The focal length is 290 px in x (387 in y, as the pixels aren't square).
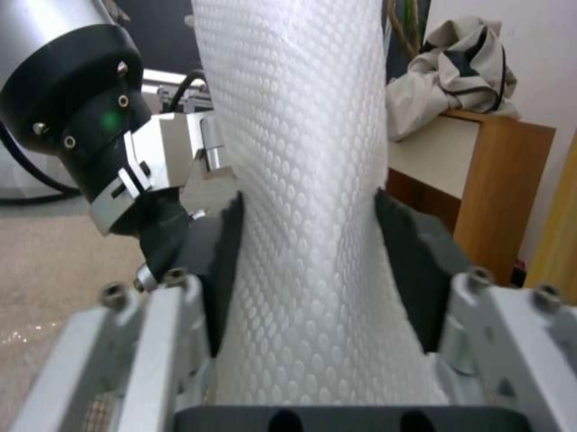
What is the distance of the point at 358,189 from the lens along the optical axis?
0.128m

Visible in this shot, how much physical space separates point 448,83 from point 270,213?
76.4 centimetres

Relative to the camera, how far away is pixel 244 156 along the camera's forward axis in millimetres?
136

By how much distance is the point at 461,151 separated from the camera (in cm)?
73.2

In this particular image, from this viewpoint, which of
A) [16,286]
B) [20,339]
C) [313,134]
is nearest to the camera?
[313,134]

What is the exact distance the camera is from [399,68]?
200.7 cm

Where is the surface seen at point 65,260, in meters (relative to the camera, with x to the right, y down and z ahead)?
(-0.655, 0.096, 0.857)

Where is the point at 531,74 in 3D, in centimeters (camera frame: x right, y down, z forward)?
(86.8, -38.3, 104.5)

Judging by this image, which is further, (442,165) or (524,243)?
(524,243)

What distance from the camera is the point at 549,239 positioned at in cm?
61.2

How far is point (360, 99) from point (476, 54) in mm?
797

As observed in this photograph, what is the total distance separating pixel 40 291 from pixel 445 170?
106.2 centimetres

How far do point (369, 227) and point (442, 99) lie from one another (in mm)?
736

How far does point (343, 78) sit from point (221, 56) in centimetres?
5.8

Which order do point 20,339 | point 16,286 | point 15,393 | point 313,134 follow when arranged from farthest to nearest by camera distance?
point 16,286, point 20,339, point 15,393, point 313,134

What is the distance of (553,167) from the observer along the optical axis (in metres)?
0.984

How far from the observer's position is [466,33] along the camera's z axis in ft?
2.537

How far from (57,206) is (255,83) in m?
1.341

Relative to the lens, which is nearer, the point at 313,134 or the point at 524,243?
the point at 313,134

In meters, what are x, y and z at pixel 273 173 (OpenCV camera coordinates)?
(-0.006, -0.014, 0.124)

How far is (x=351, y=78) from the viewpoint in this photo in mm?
132

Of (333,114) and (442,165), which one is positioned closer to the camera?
(333,114)

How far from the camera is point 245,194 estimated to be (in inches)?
5.33
